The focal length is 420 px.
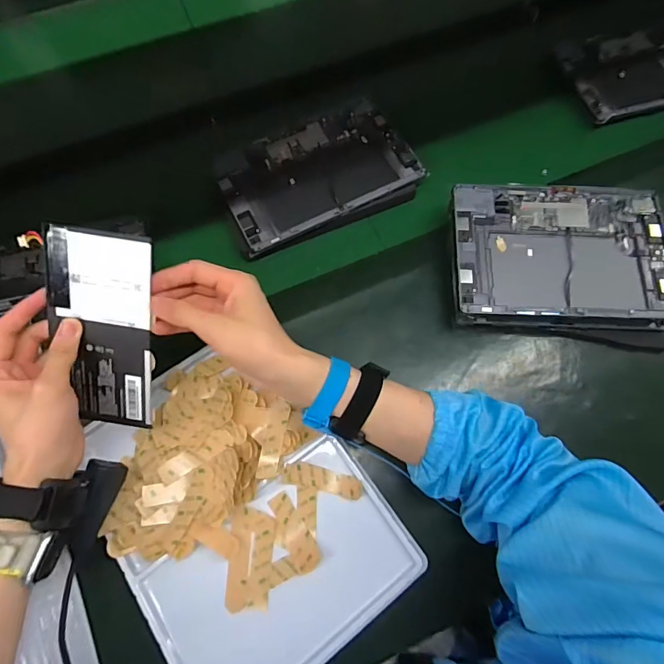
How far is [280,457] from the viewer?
1.498ft

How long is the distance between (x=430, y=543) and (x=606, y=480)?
196 millimetres

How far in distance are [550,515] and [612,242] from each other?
359mm

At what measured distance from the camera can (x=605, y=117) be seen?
1.943ft

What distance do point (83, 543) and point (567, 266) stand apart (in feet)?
1.876

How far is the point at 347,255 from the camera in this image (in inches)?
21.53

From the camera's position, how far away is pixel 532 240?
50.2 centimetres

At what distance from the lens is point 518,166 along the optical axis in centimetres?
57.9

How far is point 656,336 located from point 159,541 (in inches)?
23.67

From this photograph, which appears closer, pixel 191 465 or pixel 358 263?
pixel 191 465

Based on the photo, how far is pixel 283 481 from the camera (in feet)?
1.490

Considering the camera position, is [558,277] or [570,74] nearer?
[558,277]

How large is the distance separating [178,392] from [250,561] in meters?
0.187

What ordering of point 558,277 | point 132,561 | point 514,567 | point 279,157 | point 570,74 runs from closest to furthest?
point 514,567 → point 132,561 → point 558,277 → point 279,157 → point 570,74

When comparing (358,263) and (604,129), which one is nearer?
(358,263)

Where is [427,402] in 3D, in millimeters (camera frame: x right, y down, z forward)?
(86, 62, 378)

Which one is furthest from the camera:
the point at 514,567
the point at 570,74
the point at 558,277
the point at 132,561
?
the point at 570,74

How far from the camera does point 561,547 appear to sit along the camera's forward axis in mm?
298

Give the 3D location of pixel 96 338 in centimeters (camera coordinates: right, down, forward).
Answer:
(-20.4, 0.5, 38.2)

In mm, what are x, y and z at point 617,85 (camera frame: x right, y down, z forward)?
(459, -396, 638)

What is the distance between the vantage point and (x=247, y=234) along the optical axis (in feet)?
1.756

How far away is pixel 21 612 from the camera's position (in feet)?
1.112

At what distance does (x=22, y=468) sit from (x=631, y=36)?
38.98 inches
